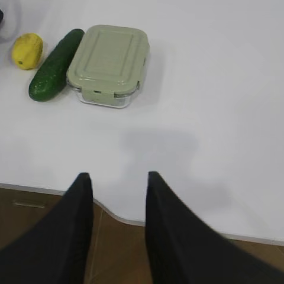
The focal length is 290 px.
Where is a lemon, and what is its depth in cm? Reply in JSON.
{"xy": [27, 51], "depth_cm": 46.6}
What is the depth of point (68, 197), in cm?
9.5
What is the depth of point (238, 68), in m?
0.48
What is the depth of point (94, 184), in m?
0.37
